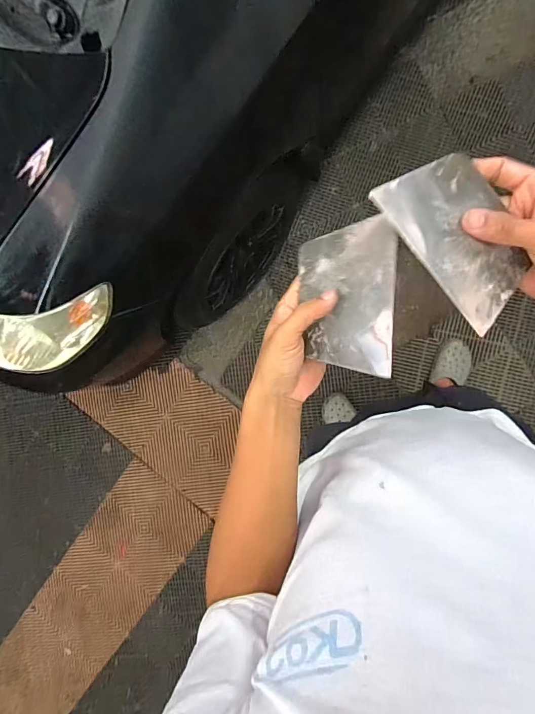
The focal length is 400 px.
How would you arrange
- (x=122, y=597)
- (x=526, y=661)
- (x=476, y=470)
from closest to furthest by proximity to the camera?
(x=526, y=661)
(x=476, y=470)
(x=122, y=597)

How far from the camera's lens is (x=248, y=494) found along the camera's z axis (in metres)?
0.423

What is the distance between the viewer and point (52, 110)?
1.312m

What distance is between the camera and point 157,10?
607 millimetres

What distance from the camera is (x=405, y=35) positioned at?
4.219 feet

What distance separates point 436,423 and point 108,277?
69.7cm

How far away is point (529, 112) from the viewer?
4.428 feet

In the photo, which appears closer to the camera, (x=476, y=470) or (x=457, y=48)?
(x=476, y=470)

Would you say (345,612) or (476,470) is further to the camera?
(476,470)

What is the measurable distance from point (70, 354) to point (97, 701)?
1.533 meters

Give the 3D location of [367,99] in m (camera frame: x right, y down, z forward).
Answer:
(0.340, -0.875, 1.371)

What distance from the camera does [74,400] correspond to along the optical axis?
160.5 cm

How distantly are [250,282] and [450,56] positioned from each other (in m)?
1.076

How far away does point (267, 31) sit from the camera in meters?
0.698

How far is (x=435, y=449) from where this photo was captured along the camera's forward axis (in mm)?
394

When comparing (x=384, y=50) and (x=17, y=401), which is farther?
(x=17, y=401)

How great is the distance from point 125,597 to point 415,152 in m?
2.021

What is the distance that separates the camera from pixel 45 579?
1.668 m

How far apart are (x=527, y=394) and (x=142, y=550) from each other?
5.069 ft

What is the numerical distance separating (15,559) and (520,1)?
2859mm

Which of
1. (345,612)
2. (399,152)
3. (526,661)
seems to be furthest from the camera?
(399,152)

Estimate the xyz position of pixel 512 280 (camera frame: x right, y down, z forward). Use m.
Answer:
(0.206, -0.065, 0.339)

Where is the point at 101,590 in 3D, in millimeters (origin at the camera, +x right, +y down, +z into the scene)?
(-660, 928, 1606)
